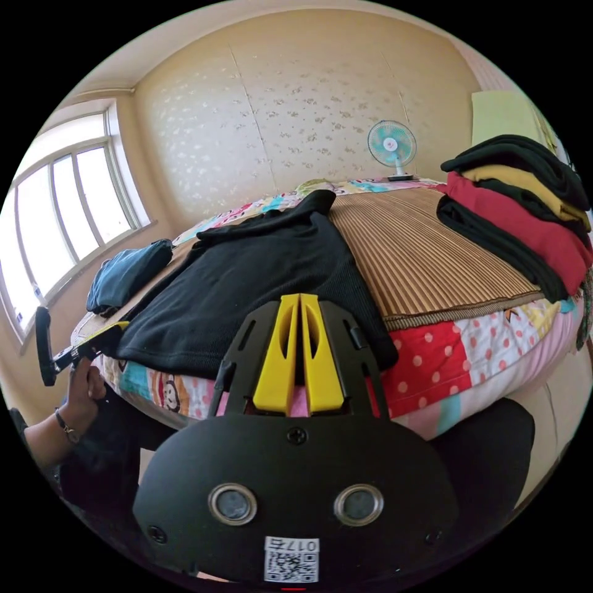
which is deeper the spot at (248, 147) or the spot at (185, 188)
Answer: the spot at (185, 188)
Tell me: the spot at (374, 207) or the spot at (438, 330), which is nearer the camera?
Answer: the spot at (438, 330)
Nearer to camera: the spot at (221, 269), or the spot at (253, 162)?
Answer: the spot at (221, 269)
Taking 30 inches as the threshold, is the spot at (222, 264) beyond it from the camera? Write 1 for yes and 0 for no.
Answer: 0
